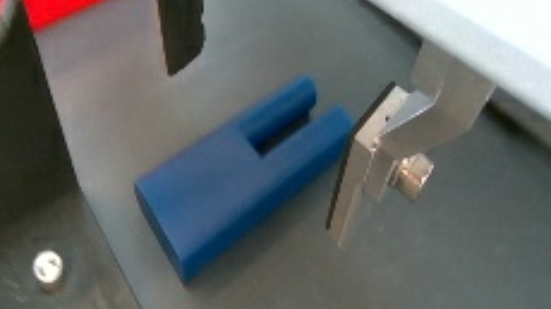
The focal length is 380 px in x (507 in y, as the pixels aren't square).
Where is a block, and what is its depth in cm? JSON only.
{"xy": [202, 200], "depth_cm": 15.3}
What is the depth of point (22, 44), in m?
0.116
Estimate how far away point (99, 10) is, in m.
0.233
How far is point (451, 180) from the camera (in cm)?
18.9
